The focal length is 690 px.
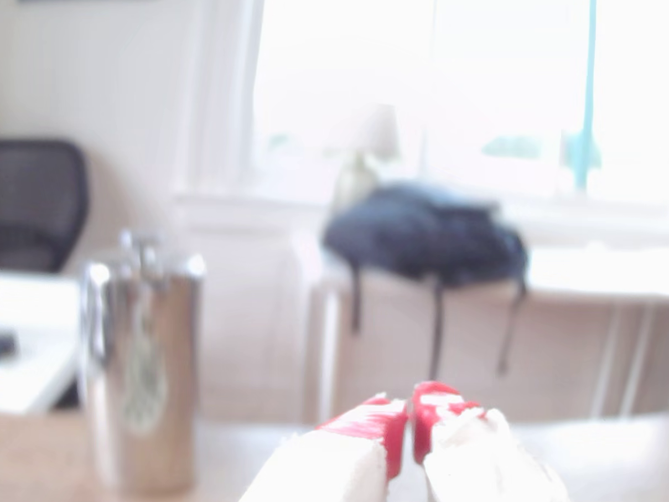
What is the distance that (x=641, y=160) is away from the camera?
180.4 centimetres

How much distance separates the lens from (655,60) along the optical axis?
173.1cm

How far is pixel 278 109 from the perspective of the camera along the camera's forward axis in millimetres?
1661

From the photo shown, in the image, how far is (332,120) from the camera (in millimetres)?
1684

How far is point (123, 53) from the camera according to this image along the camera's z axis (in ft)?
5.077

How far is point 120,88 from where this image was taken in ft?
5.144

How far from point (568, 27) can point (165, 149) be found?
3.661 ft

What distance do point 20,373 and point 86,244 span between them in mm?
1144

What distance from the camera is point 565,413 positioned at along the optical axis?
6.116ft

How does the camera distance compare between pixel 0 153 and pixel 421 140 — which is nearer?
pixel 0 153

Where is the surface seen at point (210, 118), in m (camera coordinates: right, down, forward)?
(-0.301, -0.322, 1.613)

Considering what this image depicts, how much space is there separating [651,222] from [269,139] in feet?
3.741

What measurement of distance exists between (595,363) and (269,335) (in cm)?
92.3

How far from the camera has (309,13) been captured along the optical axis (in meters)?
1.611

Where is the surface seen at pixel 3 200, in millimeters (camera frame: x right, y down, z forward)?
(-831, -132, 1527)

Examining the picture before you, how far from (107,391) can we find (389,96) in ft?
4.592

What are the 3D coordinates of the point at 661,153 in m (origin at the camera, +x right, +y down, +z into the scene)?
(0.968, -0.297, 1.807)

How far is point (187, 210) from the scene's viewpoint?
1.652 metres

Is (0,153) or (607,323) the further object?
(607,323)

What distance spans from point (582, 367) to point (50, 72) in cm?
165.3

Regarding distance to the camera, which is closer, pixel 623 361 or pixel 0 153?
pixel 0 153
